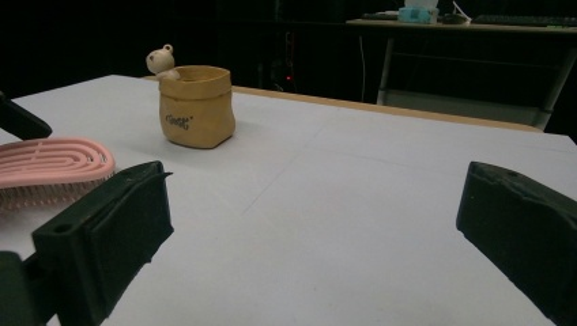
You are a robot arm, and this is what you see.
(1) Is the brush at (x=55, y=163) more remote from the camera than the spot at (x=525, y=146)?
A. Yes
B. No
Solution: B. No
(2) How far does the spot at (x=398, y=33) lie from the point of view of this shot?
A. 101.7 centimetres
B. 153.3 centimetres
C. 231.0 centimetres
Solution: A. 101.7 centimetres
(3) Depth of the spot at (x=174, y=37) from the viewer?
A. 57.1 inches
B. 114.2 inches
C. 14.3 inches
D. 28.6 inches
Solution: A. 57.1 inches
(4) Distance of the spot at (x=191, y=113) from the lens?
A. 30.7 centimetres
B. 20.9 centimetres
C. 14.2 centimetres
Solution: A. 30.7 centimetres
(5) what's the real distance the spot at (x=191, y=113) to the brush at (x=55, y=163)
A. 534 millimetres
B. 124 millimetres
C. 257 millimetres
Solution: B. 124 millimetres
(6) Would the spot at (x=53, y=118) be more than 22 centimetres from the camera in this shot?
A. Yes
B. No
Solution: A. Yes
